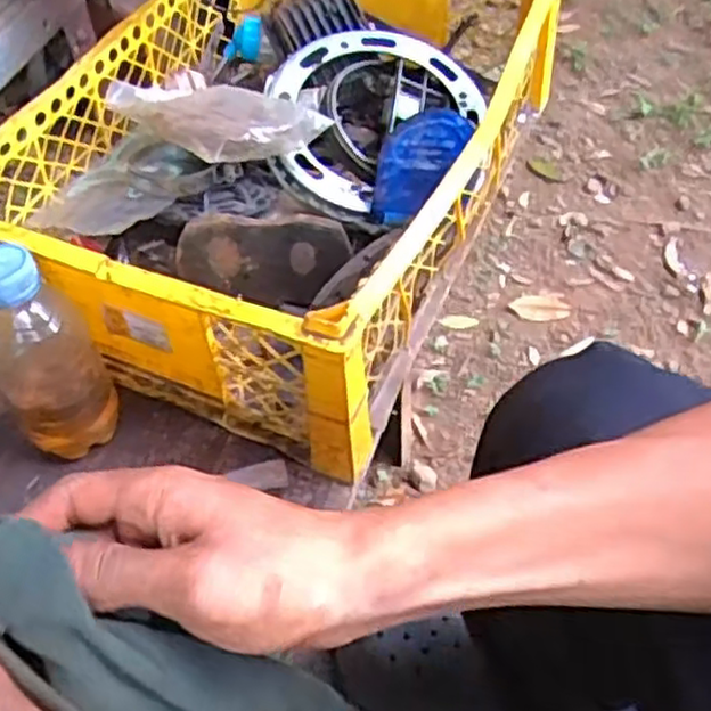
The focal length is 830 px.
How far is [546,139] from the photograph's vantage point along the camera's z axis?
4.181 feet

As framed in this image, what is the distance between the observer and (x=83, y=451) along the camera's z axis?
53.1cm

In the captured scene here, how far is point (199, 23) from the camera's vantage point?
2.369ft

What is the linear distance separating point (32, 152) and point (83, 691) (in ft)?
1.363

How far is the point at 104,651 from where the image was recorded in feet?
0.937

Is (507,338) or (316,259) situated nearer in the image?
(316,259)

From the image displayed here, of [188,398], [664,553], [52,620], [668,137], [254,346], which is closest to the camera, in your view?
[52,620]

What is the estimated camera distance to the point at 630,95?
130.7cm

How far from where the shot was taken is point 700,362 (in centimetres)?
102.5

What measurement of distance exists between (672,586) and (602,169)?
981 millimetres

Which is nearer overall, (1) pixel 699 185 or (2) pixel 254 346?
(2) pixel 254 346

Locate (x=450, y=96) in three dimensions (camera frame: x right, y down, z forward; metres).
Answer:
(0.077, -0.210, 0.665)

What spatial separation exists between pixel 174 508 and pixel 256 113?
1.212 feet

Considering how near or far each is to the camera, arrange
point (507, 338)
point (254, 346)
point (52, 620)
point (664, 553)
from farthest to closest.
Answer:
point (507, 338) → point (254, 346) → point (664, 553) → point (52, 620)

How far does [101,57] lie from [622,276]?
757 millimetres

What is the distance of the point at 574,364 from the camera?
0.455 m

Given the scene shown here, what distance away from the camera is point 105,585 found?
293 millimetres

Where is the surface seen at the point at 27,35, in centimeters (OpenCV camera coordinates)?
(-24.3, -23.7, 57.8)

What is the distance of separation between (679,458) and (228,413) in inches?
11.48

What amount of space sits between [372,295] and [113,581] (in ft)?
0.686

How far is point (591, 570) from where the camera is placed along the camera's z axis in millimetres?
335

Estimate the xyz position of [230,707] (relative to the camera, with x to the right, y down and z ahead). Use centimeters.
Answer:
(-4.9, 13.5, 33.3)

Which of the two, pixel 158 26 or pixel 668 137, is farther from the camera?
pixel 668 137
